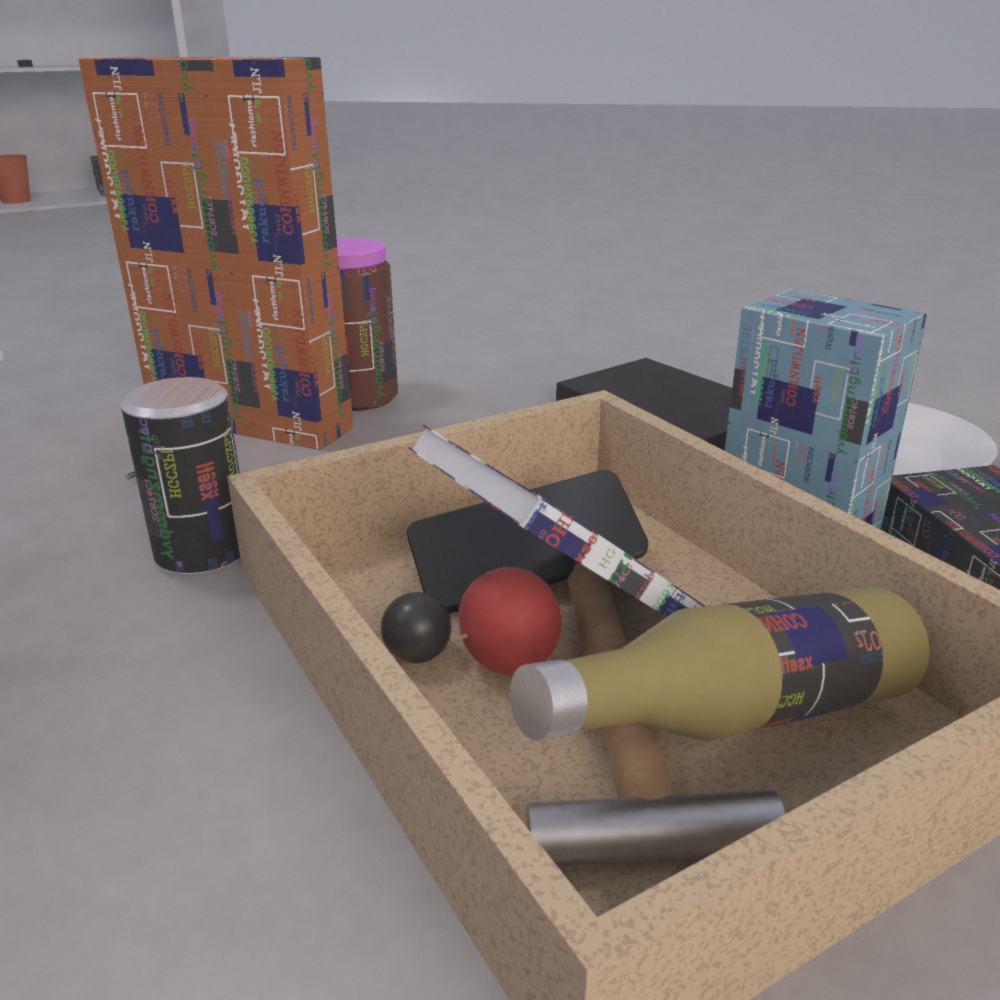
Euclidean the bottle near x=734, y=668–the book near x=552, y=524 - 10.0 cm
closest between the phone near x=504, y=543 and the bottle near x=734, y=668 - The bottle
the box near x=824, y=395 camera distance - 57.7 cm
